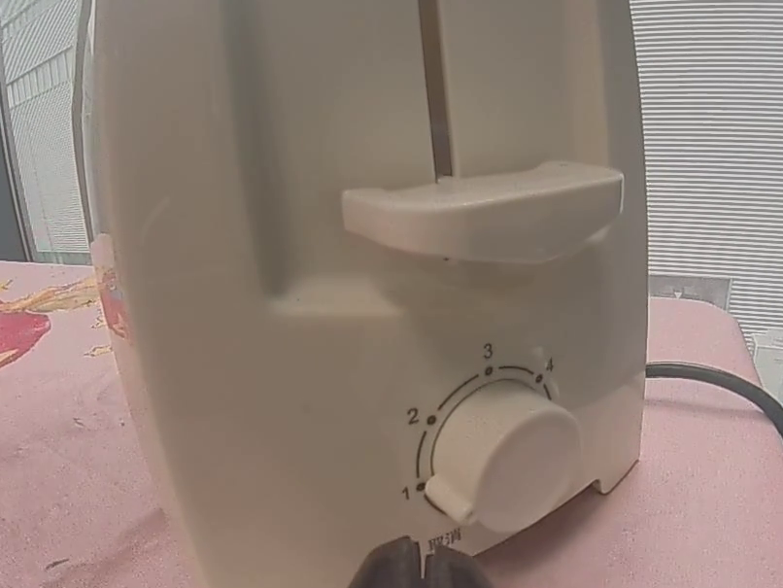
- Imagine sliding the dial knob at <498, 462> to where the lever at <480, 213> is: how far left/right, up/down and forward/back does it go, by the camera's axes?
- 0.2 inches left / 1.7 inches up / 0.7 inches back
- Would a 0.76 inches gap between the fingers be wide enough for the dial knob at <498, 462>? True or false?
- false
